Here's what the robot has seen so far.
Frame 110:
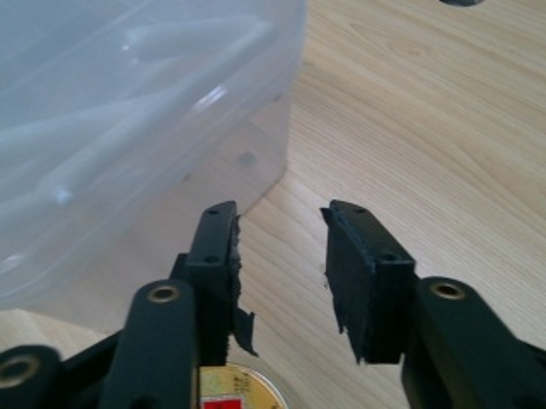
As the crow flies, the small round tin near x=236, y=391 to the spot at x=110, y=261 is 8.9cm.
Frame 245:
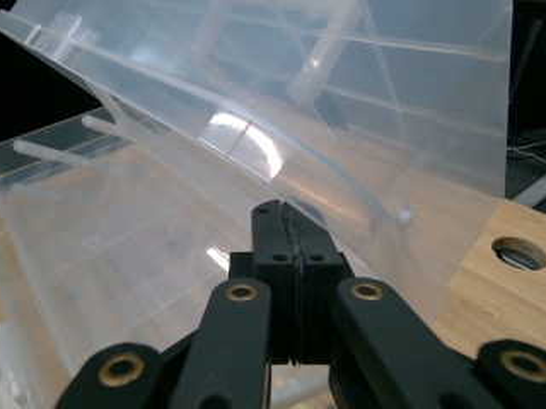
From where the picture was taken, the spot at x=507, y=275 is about 37.8cm away.
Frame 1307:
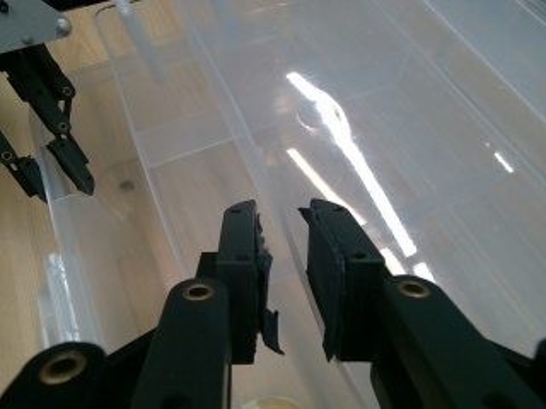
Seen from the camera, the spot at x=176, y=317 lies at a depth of 6.1cm.
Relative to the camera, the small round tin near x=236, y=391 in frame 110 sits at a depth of 18.2cm.
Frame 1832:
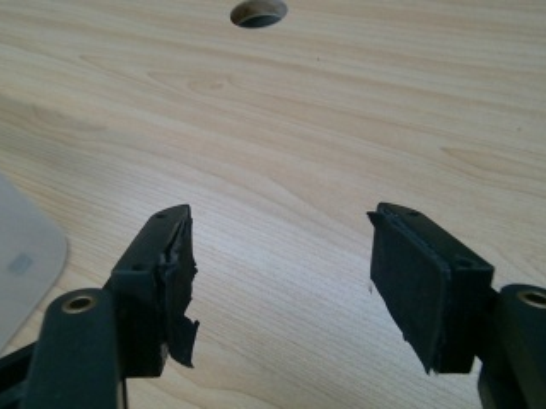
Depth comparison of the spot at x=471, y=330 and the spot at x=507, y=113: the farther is the spot at x=507, y=113.
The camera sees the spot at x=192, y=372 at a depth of 16.0cm.
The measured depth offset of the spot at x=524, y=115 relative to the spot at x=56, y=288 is 3.8cm.
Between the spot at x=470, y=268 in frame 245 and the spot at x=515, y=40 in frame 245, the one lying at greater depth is the spot at x=515, y=40 in frame 245.
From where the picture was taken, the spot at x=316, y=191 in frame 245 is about 8.9cm away.
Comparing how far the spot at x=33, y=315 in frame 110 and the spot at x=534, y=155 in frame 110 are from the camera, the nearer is the spot at x=33, y=315 in frame 110.
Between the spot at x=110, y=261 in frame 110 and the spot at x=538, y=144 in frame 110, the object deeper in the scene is the spot at x=538, y=144 in frame 110.
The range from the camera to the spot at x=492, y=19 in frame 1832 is 27.9cm.
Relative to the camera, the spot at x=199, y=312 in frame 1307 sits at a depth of 6.3cm.
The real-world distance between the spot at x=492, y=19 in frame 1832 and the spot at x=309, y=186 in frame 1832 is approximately 20.0cm.
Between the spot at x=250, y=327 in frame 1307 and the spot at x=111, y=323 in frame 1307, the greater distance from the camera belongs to the spot at x=111, y=323 in frame 1307.
